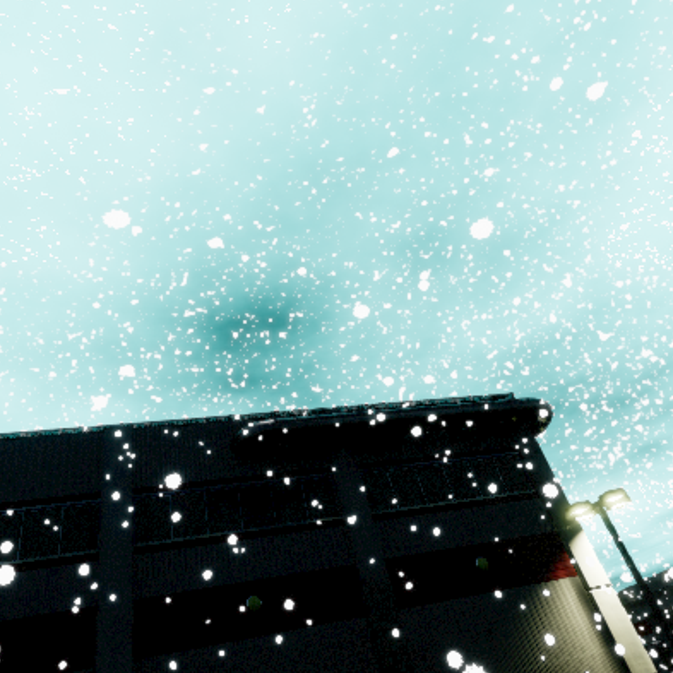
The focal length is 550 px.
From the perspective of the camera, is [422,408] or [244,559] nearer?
[244,559]

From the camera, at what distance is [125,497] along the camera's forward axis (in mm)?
18349

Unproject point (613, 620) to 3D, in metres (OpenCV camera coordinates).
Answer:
(9.02, 9.24, 20.60)

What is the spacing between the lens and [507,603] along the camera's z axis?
793 inches

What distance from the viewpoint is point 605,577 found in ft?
70.4

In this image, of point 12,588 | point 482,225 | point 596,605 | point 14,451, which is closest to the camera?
point 482,225

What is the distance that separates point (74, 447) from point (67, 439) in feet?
1.37

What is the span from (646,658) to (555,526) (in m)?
4.28

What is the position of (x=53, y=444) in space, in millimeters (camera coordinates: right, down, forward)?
(-9832, 3708, 18839)

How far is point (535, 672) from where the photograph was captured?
19143mm

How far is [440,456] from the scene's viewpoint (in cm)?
2278

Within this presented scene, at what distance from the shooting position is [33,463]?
18.3m

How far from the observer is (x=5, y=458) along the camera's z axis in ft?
59.6

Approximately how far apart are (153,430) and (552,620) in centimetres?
1486

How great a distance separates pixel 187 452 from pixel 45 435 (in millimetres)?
4941

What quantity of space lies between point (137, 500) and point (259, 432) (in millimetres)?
4575

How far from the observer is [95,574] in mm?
17064

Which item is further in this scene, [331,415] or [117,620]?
[331,415]

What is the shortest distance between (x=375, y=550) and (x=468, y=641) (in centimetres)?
369

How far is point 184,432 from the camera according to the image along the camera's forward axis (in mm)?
20401

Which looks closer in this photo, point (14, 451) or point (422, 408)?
point (14, 451)

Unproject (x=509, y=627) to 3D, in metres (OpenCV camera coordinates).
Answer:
(5.40, 9.20, 19.71)

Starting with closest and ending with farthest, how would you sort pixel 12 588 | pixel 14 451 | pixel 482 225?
1. pixel 482 225
2. pixel 12 588
3. pixel 14 451
